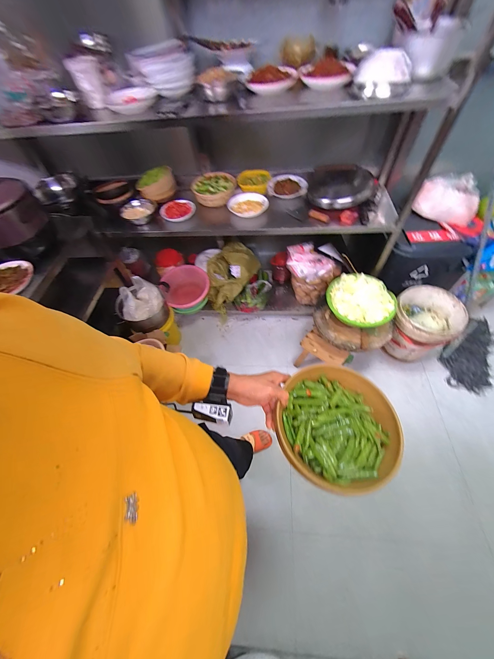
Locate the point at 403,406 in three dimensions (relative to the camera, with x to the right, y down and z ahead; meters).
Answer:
(0.903, 0.445, 1.396)

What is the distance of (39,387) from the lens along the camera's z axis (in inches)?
6.18

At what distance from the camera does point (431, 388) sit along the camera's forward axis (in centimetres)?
140.5

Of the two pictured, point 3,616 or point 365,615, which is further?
point 365,615

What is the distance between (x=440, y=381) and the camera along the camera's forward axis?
139.7 cm

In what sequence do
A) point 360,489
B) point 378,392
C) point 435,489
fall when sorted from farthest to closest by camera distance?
point 435,489
point 378,392
point 360,489

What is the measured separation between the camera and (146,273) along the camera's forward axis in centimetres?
189.6

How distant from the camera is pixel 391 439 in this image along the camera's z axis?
1.483 feet

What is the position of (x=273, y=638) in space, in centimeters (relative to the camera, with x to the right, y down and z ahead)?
(10.0, 113.9, 89.0)

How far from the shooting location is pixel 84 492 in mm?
157

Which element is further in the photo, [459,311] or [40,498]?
[459,311]

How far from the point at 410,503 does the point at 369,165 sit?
171.7 cm

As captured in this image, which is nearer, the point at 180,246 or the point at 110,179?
the point at 110,179

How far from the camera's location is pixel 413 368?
4.731 ft

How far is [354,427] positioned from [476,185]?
1.462 meters

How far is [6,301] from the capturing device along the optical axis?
0.170m

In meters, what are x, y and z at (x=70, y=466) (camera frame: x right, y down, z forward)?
(-0.115, 0.089, 0.157)

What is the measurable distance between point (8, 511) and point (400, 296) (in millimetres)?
1570

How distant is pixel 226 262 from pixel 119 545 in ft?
5.108

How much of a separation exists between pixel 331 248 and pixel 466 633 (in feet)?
5.446

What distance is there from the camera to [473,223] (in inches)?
45.56

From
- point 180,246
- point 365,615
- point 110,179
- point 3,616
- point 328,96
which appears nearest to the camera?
point 3,616

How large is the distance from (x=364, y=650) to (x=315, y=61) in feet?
6.944
